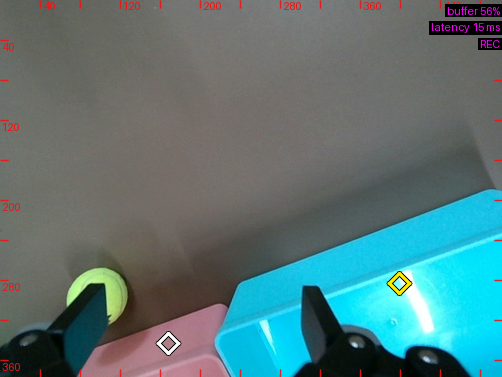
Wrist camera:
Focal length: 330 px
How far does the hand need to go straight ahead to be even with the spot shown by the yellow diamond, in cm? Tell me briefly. Close to 19.7 cm.
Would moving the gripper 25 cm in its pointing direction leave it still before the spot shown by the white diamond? No
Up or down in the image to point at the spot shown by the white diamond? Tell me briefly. Move the hand down.
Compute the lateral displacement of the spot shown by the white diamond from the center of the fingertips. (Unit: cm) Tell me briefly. 5.2 cm to the left or so.
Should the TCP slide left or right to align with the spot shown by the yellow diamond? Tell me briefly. That's right.
